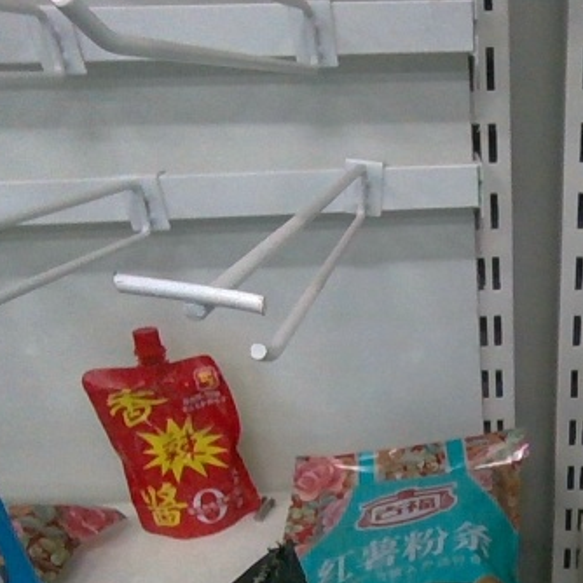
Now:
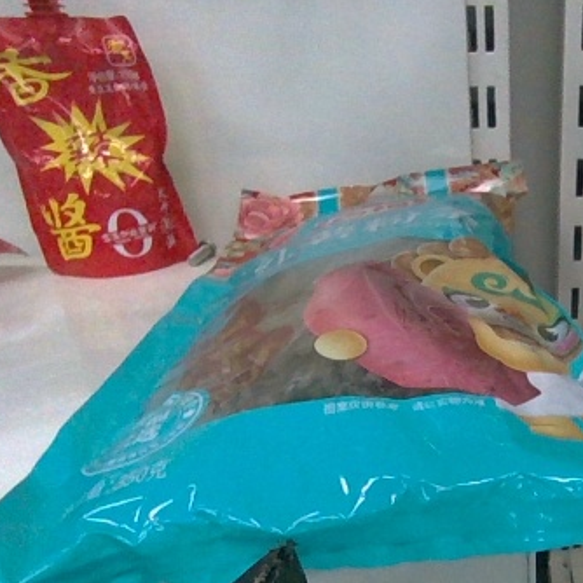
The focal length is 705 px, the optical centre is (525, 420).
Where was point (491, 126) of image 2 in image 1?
[499, 396]
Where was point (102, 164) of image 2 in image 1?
[189, 459]
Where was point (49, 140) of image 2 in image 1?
[150, 447]
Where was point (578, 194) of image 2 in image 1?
[571, 444]
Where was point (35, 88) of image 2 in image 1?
[141, 411]
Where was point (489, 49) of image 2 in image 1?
[496, 342]
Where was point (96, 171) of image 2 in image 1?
[186, 465]
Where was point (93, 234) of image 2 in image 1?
[181, 510]
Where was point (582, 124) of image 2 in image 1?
[573, 391]
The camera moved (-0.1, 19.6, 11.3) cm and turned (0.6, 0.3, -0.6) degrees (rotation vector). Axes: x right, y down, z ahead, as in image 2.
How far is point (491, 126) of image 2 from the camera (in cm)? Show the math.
Match in image 1: (499, 396)
Lens distortion: small
With the camera's turn undone = (499, 396) rotated by (-0.6, -0.3, 0.6) degrees = (496, 403)
Disparity in y = 403 - 126 = 277 px
Pixels from centre = 403 - 420 = -17 px
Depth = (focal length * move down - pixels from centre * move ahead) / disparity = (705 * 19.6 - (-17) * 11.3) / 277 = (13818 - (-192.1)) / 277 = 14010.1 / 277 = 50.6 cm
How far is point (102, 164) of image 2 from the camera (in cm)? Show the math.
Match in image 1: (189, 459)
Lens distortion: too large to triangulate
Depth: about 44.0 cm
